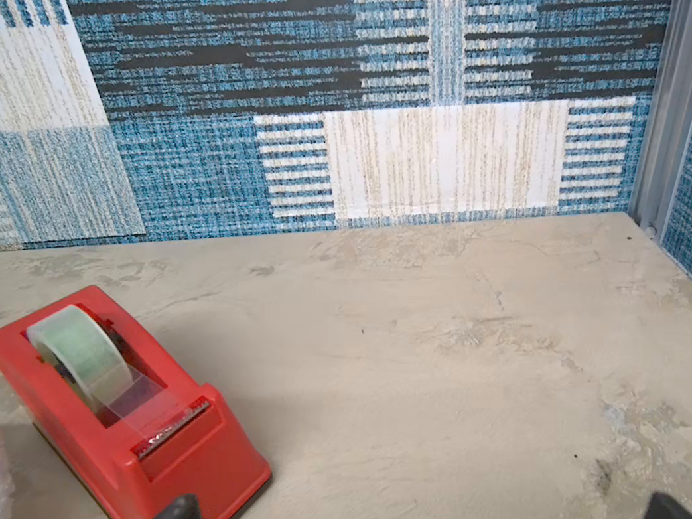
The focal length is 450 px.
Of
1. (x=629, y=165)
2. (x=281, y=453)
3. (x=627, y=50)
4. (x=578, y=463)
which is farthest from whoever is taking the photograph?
(x=629, y=165)

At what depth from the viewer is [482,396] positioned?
271 mm

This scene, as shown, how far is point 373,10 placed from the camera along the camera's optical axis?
42.2 centimetres

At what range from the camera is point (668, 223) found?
44.5 centimetres

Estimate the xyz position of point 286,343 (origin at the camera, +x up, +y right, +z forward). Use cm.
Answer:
(-5.8, -4.1, 34.1)

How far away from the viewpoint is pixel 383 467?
0.795 ft

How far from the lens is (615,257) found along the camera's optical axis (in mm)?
376

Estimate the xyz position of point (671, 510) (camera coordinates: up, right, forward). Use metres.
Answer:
(-0.045, 0.062, 0.075)

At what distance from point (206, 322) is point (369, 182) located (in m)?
0.221

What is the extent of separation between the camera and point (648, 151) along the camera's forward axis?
0.433 m

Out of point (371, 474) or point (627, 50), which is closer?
point (371, 474)

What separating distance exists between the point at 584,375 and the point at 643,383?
0.036m

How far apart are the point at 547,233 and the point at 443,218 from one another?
0.123 meters

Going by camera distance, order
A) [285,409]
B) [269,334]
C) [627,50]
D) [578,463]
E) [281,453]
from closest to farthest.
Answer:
[578,463], [281,453], [285,409], [269,334], [627,50]

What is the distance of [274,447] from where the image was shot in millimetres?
265

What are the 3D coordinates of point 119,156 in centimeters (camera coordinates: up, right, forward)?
(9.8, -22.7, 51.1)

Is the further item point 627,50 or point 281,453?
point 627,50

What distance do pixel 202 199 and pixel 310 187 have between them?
0.119 meters

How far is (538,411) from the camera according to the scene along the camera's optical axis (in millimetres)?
254

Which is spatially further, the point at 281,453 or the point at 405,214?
the point at 405,214

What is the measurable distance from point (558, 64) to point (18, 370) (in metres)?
0.469

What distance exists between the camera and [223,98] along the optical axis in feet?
1.551

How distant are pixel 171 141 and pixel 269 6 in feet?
0.531
